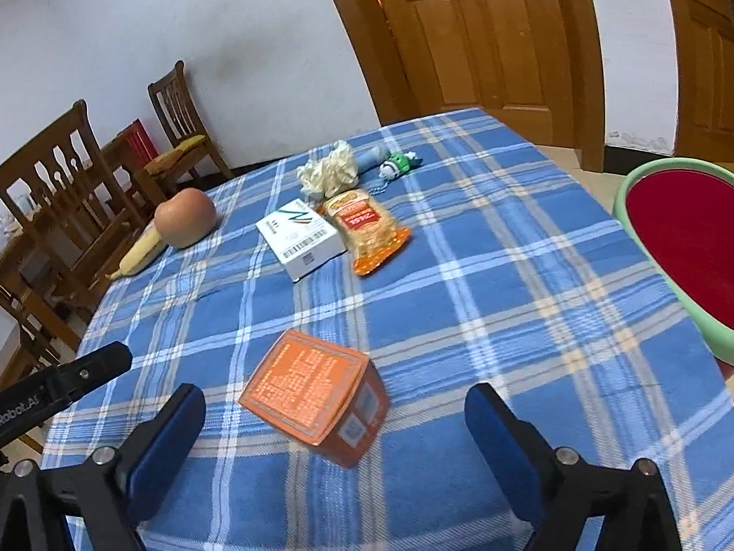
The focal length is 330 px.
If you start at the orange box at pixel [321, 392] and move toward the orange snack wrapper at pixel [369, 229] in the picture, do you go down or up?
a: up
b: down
a

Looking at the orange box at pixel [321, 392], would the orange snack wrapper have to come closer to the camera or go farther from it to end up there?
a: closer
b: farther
a

